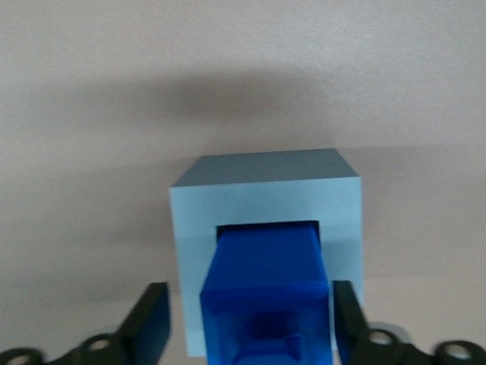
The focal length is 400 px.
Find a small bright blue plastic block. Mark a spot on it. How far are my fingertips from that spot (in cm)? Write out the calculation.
Where the fingertips would meet: at (253, 288), depth ≈ 15.5 cm
Small bright blue plastic block: at (266, 289), depth ≈ 14.3 cm
Ahead = object depth − fingertip depth = 14.3 − 15.5 = -1.2 cm
Right of the fingertips ≈ 0.5 cm
Down from the fingertips ≈ -0.4 cm
Distance = √(ahead² + right² + down²) = √((-1.2)² + 0.5² + (-0.4)²) = 1.4 cm
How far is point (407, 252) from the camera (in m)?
0.278
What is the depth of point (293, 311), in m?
0.140
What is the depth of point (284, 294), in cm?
14.2
